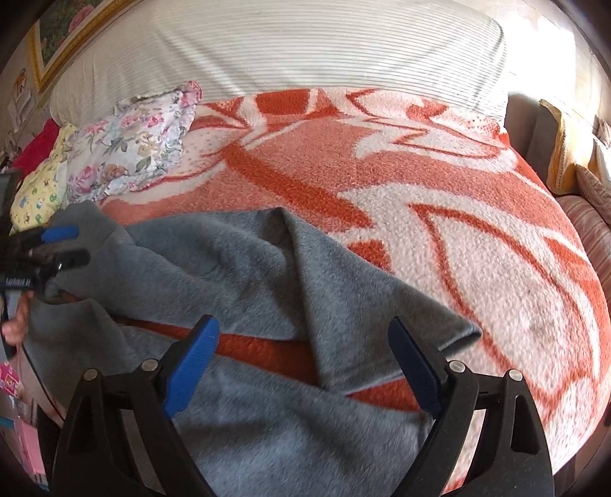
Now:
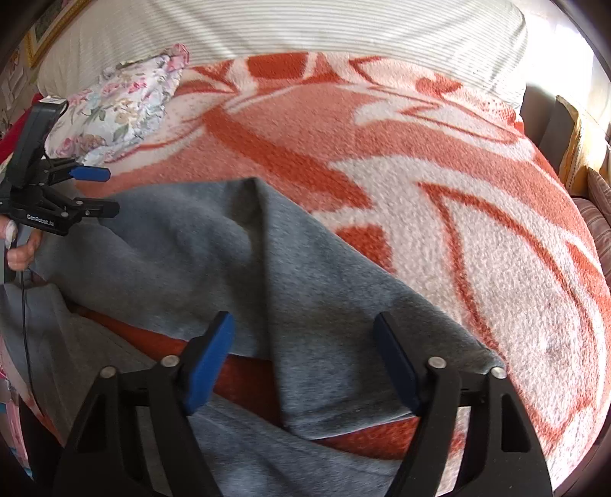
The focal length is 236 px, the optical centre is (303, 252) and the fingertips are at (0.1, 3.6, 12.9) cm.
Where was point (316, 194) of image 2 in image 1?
[329, 219]
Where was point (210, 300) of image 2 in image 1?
[256, 301]
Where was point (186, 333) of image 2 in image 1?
[239, 327]
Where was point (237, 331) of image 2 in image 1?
[280, 323]
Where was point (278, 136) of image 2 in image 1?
[293, 171]
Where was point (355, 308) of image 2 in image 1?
[365, 298]
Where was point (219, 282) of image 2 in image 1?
[262, 288]
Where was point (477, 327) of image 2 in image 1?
[462, 311]
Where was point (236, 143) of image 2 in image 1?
[258, 177]
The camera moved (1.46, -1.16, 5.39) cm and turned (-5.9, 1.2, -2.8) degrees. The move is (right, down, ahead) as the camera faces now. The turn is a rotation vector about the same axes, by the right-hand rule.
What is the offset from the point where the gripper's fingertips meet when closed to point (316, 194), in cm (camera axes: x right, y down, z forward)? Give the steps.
Match in image 1: (329, 219)
Lens distortion: small
Corrected for the turn = (329, 219) rotated by (5.9, -1.2, 2.8) degrees = (327, 195)
Shift in x = 327 - 316 = 11 px
Pixels from centre = 327 - 303 = 24 px
Depth = (focal length * move right - pixels from centre * move ahead) / shift = (236 * 1.46 - 24 * 5.39) / 11 = (344.56 - 129.36) / 11 = 215.2 / 11 = 19.6 cm
Right of the camera: about 1.2 cm
Down from the camera: about -5.0 cm
Offset = (right, down, depth) - fingertips = (1.2, -5.0, 19.6) - (0.1, 3.6, 12.9) = (1.1, -8.6, 6.7) cm
Between the fingers? no
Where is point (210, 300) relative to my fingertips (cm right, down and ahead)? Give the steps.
Match in image 1: (256, 301)
Lens distortion: too large to triangulate
Depth by eye: about 14.0 cm
Right of the camera: about -5.9 cm
Down from the camera: about 3.0 cm
Offset = (right, down, depth) - fingertips = (-5.9, 3.0, 14.0) - (0.1, 3.6, 12.9) = (-6.0, -0.6, 1.1) cm
Between the fingers? no
